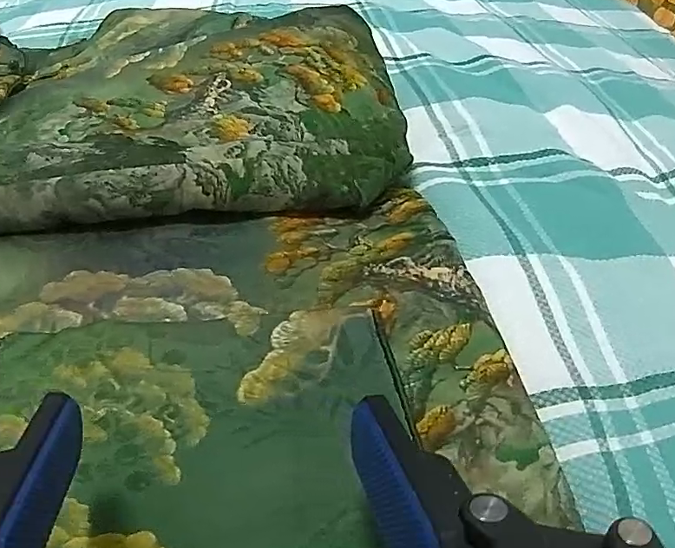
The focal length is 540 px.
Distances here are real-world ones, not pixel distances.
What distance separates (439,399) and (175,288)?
99 mm

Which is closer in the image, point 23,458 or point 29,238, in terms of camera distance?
point 23,458

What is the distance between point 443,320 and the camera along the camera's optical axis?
0.594 feet

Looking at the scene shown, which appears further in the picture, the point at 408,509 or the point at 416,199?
the point at 416,199

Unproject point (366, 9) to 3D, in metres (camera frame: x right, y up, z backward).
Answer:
(0.046, 0.300, -0.558)

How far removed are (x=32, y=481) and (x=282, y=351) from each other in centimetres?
9.6

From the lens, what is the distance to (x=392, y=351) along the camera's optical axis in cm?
16.8

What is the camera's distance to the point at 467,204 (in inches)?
11.08

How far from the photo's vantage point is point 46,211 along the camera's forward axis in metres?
0.211

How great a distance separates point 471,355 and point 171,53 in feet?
0.907

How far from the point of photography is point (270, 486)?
130 mm

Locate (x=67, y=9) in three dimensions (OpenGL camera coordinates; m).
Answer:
(-0.341, 0.355, -0.574)

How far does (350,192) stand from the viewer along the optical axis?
0.241m

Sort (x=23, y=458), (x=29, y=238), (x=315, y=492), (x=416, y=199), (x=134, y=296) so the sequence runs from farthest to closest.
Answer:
(x=416, y=199), (x=29, y=238), (x=134, y=296), (x=315, y=492), (x=23, y=458)

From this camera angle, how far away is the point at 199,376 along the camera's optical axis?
153 mm

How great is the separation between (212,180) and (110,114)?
94mm

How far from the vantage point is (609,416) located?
0.591 feet

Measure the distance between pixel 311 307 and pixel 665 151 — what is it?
339mm

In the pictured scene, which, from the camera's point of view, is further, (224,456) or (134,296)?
(134,296)

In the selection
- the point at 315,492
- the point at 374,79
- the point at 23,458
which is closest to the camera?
the point at 23,458

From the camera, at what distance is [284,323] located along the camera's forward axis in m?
0.172

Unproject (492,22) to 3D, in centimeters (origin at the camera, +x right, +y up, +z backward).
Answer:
(19.3, 28.2, -55.1)

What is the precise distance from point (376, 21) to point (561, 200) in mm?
335
